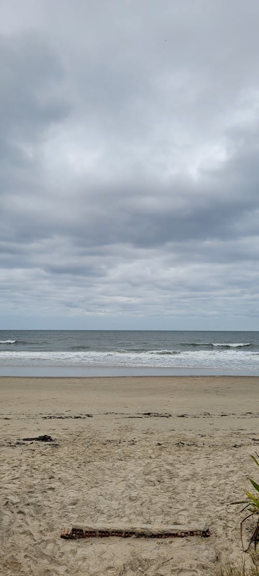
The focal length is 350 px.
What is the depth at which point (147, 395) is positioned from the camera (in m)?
13.1

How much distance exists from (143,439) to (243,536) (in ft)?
11.5

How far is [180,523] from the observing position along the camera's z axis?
4.20 metres

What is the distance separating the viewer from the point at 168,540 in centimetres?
395

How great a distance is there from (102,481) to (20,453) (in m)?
1.92

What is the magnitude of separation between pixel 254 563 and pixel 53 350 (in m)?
36.8

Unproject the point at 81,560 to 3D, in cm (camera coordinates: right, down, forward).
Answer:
(-50, 283, 365)

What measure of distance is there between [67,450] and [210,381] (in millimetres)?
11614

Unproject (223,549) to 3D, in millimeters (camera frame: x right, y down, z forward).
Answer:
(1017, 2822, 3807)

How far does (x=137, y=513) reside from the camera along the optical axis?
14.5 feet

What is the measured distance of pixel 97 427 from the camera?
8.41 m

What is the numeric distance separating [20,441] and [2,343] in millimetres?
44621

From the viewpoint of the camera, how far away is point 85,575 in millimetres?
3445

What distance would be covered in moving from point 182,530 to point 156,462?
1891mm

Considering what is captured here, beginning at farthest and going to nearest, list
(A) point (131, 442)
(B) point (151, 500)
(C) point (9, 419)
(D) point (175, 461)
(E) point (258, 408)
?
(E) point (258, 408)
(C) point (9, 419)
(A) point (131, 442)
(D) point (175, 461)
(B) point (151, 500)

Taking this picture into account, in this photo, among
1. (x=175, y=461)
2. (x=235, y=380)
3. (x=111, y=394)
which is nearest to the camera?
(x=175, y=461)

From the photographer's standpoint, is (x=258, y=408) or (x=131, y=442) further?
(x=258, y=408)

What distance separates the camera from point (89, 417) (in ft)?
31.1

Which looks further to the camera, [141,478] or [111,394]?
[111,394]

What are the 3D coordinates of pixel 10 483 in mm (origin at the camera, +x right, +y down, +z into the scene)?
(-1699, 2783, 5008)

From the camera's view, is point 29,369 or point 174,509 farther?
point 29,369

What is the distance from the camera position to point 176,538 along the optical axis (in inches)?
156

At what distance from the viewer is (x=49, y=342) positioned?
169 ft
